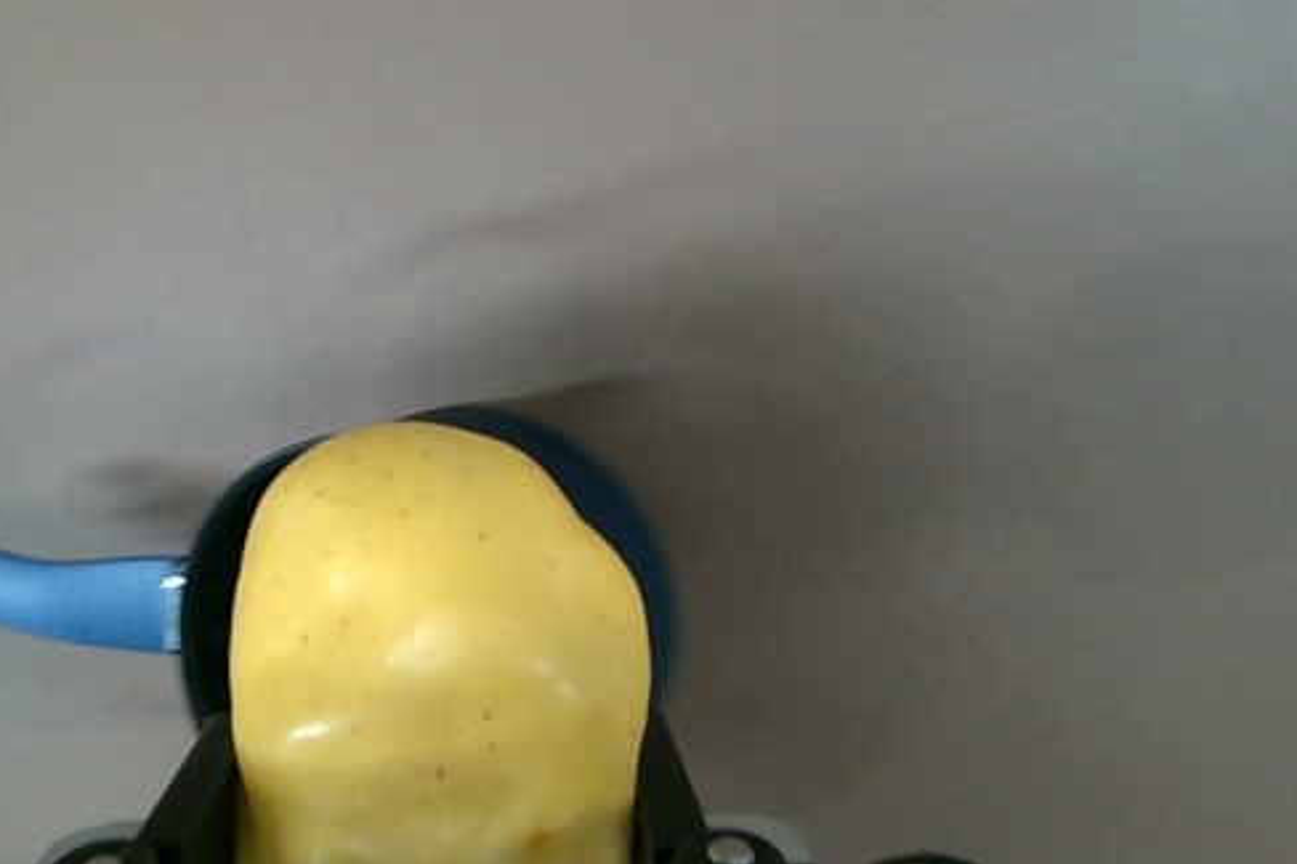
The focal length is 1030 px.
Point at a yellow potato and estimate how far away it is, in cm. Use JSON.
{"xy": [437, 657], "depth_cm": 11.8}
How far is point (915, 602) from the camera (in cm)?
34.3
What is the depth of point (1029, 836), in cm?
34.0
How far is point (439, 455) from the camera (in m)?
0.138
